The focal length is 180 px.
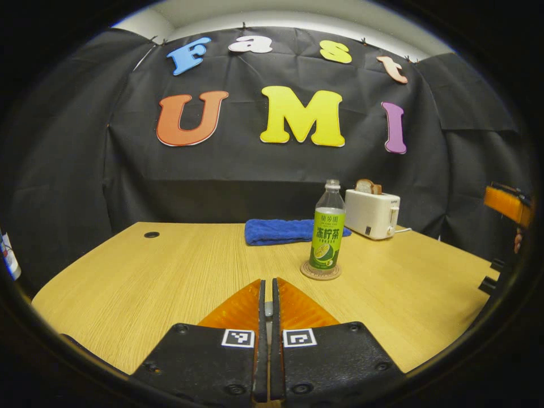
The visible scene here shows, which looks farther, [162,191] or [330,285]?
[162,191]

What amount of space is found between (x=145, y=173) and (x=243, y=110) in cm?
47.8

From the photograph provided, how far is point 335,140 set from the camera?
63.6cm

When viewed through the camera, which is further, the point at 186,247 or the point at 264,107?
the point at 264,107

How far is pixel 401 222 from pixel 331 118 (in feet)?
2.023

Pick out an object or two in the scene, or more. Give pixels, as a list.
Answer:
- water bottle (326, 232)

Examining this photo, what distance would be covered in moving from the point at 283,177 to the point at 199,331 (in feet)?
1.983

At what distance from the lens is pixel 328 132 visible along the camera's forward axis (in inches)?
24.88

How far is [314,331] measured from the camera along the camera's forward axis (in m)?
0.065

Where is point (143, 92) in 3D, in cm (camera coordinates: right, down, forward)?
(-59.4, -60.6, 52.6)

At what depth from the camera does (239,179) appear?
2.040ft

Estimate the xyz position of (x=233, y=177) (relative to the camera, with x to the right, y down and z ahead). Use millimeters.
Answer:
(-134, -106, 620)

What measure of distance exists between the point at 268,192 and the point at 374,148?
1.623 ft

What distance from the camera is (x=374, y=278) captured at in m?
0.295

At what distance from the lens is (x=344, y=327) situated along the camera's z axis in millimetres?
64

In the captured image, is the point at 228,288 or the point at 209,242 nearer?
the point at 228,288

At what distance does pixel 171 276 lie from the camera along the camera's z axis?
28.4cm

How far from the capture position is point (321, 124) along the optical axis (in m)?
0.627
